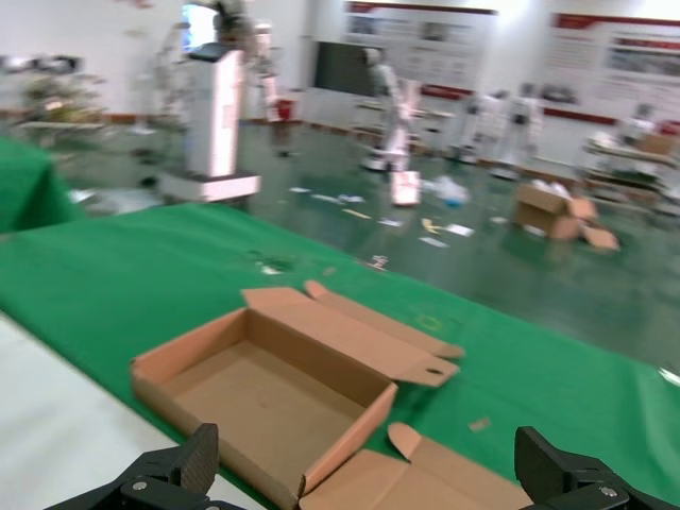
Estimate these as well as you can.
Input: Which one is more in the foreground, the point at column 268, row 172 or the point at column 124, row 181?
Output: The point at column 124, row 181.
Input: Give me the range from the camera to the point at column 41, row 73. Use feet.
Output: 16.2 feet.
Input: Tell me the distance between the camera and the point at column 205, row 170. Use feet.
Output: 10.4 feet.
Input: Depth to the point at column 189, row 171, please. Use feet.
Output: 10.7 feet.
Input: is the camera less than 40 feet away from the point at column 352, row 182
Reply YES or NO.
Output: YES.
